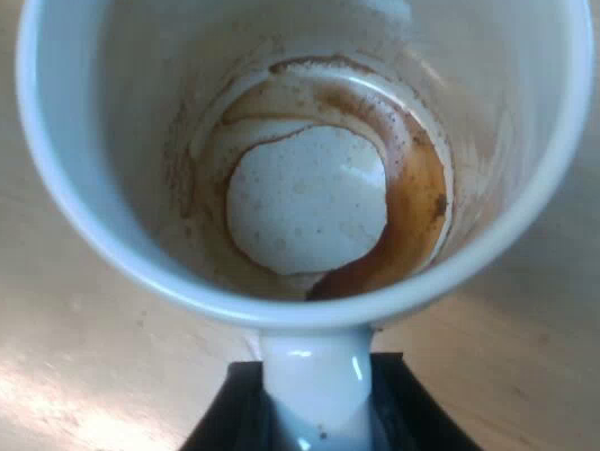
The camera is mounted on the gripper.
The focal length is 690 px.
Give me the depth of the mug seen at <306, 138>. (Unit: inches) Return JSON.
=> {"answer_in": 6.6}
Give me the depth of the spot at <390, 27>. (Unit: inches) Return JSON.
=> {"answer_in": 5.9}
Give me the depth of the spot at <208, 342>. (Unit: inches) Return JSON.
=> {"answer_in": 12.7}
Give me the depth of the spot at <180, 405>. (Unit: inches) Return JSON.
=> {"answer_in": 12.5}
Give me the depth of the spot at <193, 367>. (Unit: inches) Return JSON.
=> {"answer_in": 12.6}
Give me the depth of the spot at <43, 147>. (Unit: inches) Return JSON.
=> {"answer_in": 3.9}
